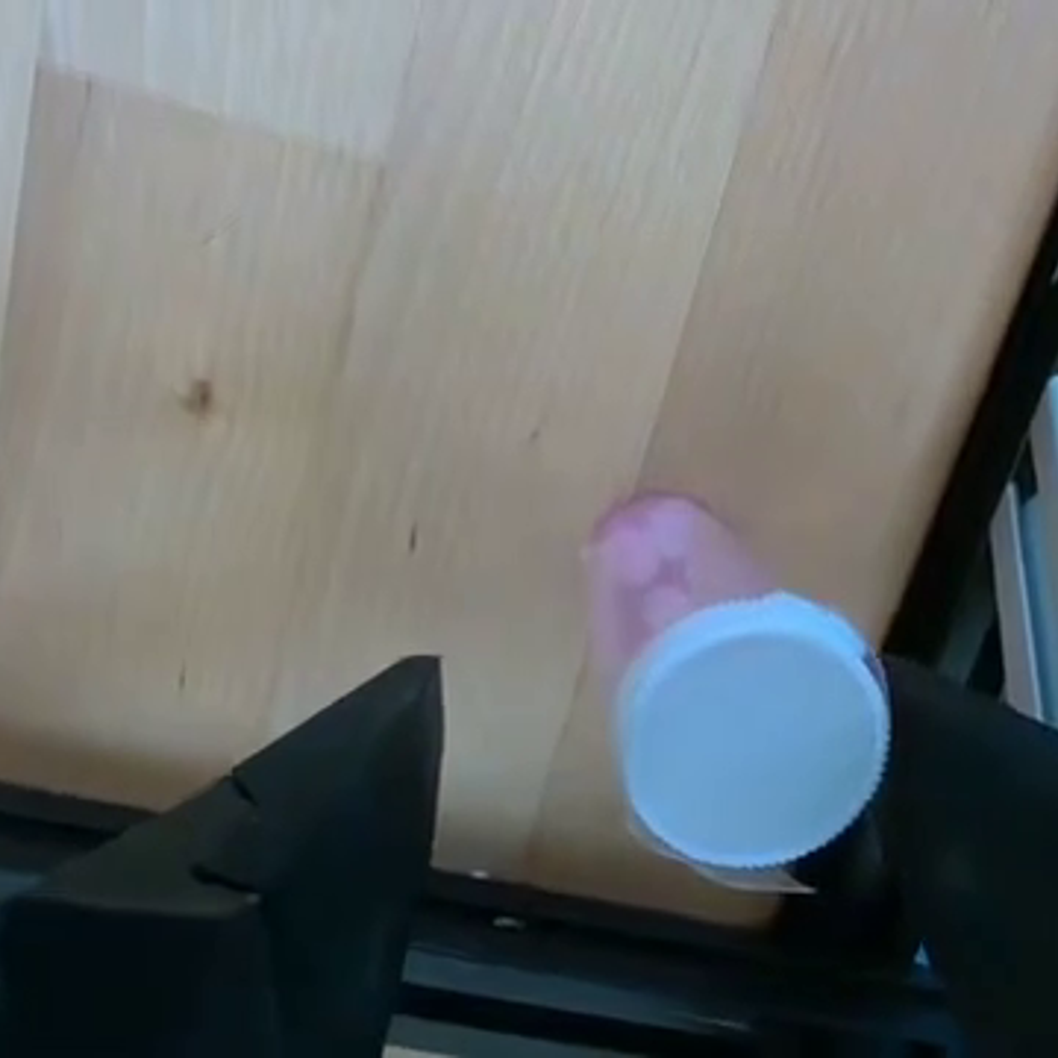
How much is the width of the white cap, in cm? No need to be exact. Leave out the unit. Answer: 3
